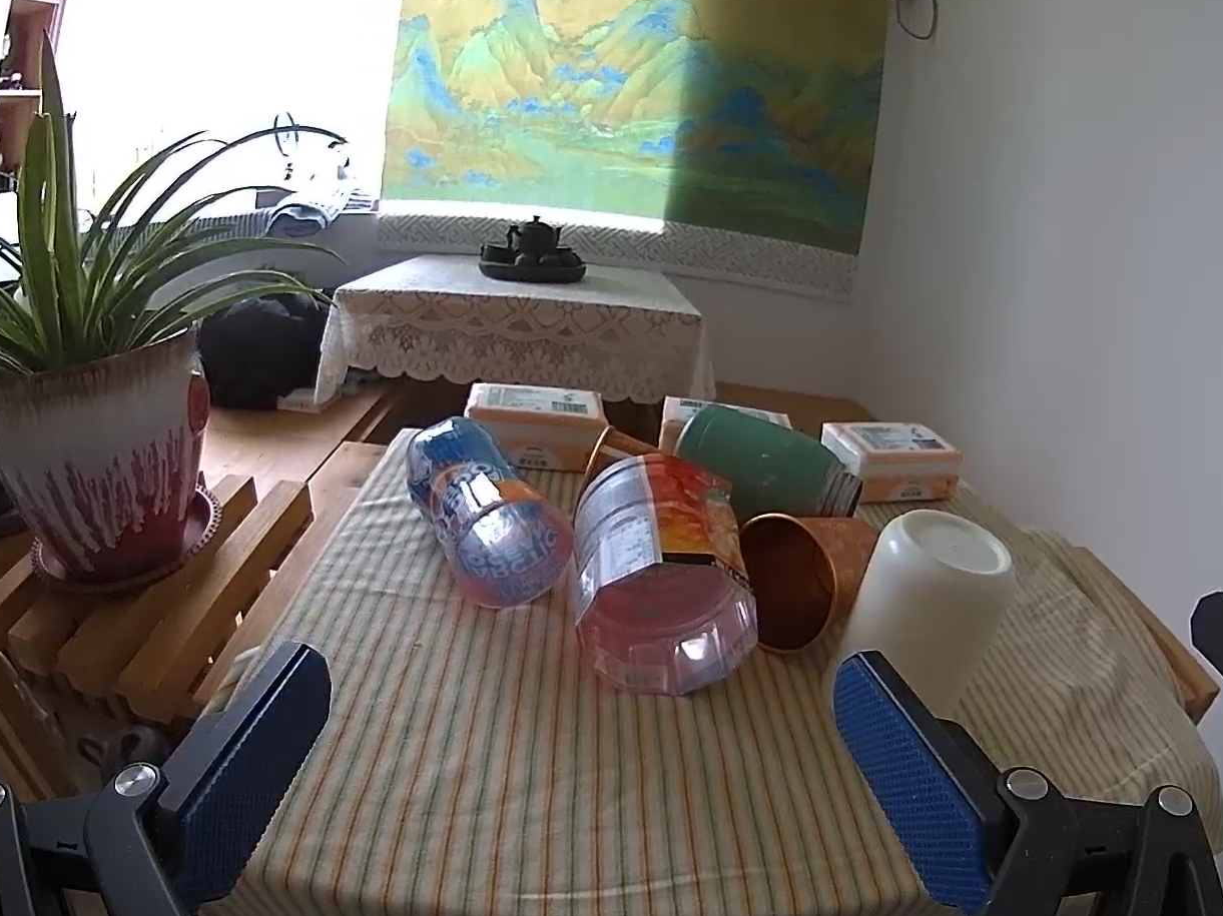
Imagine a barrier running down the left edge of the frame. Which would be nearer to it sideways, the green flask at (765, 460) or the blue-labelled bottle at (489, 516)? the blue-labelled bottle
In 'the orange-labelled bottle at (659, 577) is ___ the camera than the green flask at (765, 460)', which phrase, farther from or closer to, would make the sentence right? closer to
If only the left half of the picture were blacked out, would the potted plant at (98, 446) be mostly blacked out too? yes
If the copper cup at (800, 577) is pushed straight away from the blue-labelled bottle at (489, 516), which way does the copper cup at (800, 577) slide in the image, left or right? right
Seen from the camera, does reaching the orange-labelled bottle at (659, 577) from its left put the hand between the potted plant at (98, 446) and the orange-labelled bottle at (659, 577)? yes
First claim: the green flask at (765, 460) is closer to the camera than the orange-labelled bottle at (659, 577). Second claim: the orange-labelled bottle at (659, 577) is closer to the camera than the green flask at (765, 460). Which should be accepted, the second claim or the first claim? the second claim
